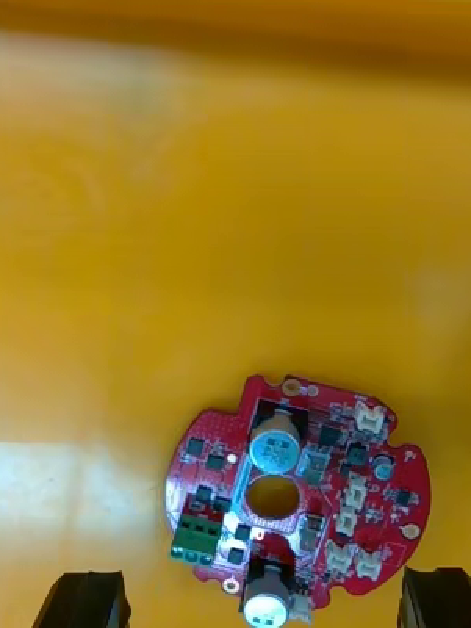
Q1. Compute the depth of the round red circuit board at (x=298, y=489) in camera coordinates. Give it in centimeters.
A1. The camera is 21.6cm from the round red circuit board at (x=298, y=489).

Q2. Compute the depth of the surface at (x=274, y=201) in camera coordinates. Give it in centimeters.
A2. The camera is 18.5cm from the surface at (x=274, y=201).

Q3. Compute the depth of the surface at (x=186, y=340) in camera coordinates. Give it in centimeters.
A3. The camera is 19.9cm from the surface at (x=186, y=340).

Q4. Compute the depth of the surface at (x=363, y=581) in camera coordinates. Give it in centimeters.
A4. The camera is 22.2cm from the surface at (x=363, y=581).

